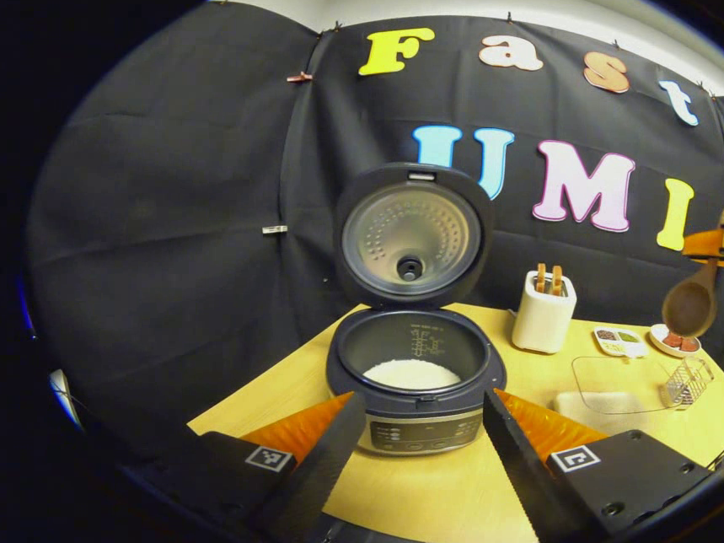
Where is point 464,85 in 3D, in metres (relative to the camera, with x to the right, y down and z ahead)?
(0.308, -0.755, 0.686)

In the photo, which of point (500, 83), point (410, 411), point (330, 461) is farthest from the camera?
point (500, 83)

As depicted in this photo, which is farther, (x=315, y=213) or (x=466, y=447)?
(x=315, y=213)

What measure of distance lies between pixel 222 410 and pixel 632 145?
1352mm

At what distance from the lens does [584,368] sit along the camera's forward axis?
0.414 metres

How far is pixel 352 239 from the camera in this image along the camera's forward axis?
40.5cm

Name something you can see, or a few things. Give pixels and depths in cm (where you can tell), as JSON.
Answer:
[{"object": "chopstick holder", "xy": [544, 322], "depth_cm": 48.0}, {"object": "table", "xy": [433, 486]}]

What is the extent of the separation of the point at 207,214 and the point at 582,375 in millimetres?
1119

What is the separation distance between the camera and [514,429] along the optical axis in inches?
3.21

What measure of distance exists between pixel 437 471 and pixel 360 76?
1367mm

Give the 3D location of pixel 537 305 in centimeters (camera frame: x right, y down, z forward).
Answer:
(37.0, 8.6, 48.3)

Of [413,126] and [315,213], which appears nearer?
[413,126]

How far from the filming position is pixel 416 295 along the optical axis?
44.0 centimetres

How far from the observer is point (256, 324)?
0.971 m

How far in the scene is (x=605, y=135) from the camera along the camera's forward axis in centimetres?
49.1

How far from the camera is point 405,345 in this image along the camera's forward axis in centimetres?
46.4

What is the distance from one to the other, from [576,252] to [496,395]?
32.06 inches

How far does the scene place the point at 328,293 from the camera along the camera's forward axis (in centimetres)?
107.3
